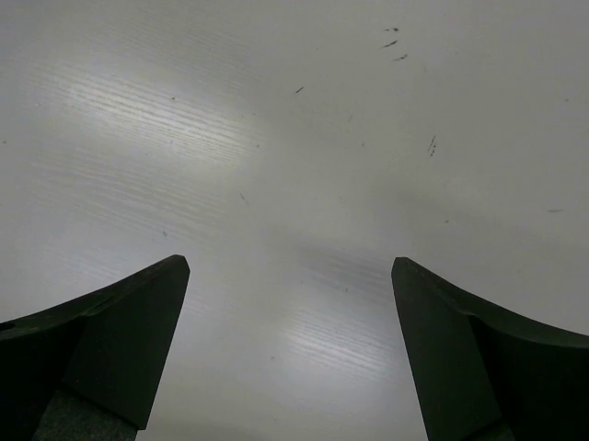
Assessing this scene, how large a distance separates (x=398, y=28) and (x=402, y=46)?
0.01 metres

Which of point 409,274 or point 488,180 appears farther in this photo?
point 488,180

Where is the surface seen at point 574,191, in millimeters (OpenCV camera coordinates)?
(229, -22, 301)

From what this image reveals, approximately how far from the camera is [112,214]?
295 millimetres

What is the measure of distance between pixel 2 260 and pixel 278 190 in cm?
23.8

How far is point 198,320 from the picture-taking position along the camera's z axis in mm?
307

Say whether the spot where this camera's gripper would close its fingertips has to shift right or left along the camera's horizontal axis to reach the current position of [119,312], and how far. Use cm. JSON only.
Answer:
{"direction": "left", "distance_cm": 4.3}

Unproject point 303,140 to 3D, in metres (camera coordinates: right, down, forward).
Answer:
(0.000, -0.063, 0.290)

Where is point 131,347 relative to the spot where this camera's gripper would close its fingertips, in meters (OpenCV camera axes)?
(-0.043, 0.018, -0.046)

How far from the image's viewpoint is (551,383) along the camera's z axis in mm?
55

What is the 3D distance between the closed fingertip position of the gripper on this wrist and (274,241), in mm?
152

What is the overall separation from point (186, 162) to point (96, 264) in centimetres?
11.5

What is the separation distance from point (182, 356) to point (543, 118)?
1.191 feet

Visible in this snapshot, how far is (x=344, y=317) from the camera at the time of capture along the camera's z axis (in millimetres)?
310

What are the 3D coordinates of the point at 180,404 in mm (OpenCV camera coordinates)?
(-108, 165, 317)

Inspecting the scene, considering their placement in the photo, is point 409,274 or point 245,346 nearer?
point 409,274

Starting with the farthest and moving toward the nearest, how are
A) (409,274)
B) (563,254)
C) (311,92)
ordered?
(563,254), (311,92), (409,274)

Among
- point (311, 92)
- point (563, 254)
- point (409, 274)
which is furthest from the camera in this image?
point (563, 254)

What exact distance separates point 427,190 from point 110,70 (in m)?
0.27

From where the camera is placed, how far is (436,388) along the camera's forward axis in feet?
0.34

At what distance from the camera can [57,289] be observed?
0.989 ft

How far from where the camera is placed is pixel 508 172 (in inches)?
11.71

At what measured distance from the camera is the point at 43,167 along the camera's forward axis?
0.948 ft

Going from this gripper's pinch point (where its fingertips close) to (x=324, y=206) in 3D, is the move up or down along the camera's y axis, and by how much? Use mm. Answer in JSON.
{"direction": "up", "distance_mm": 29}

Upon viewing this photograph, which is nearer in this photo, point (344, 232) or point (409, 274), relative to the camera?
point (409, 274)

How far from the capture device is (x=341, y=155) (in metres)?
0.29

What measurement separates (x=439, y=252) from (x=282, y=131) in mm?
164
